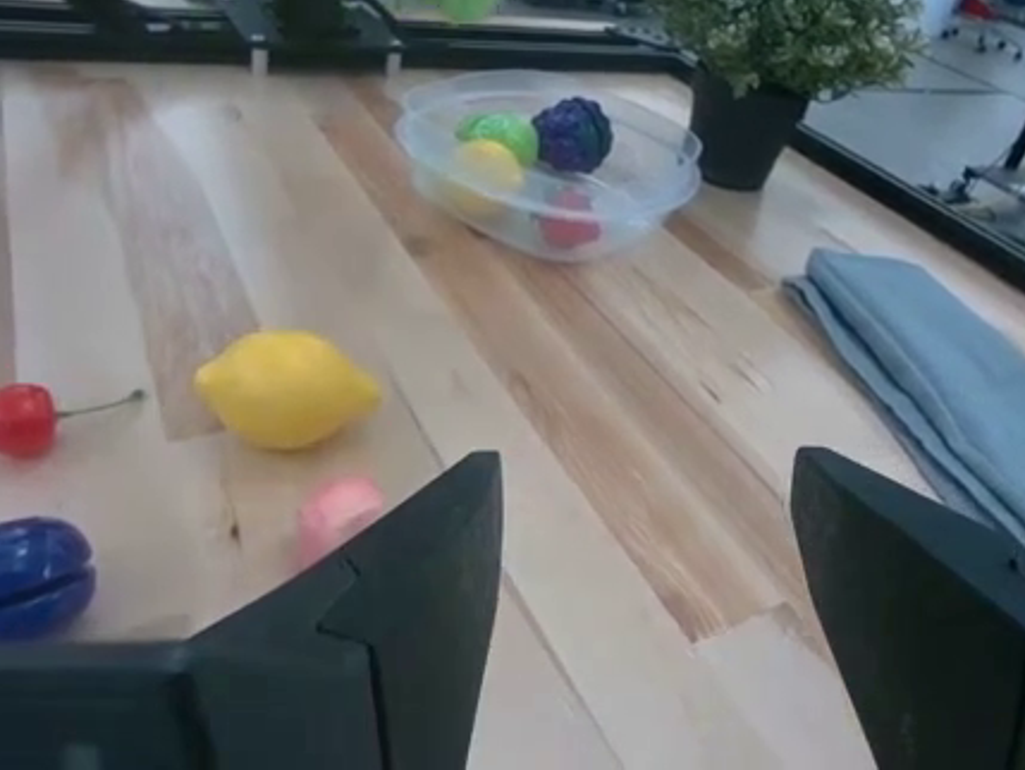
(1) What distance separates the small red bumpy fruit @ 569,233 from the camera? Reply in plain English.
Solution: The small red bumpy fruit @ 569,233 has a depth from the camera of 42.3 cm.
(2) the lemon @ 283,388 how wide
Reply in plain English.
Solution: Edge to edge, the lemon @ 283,388 spans 4.5 cm.
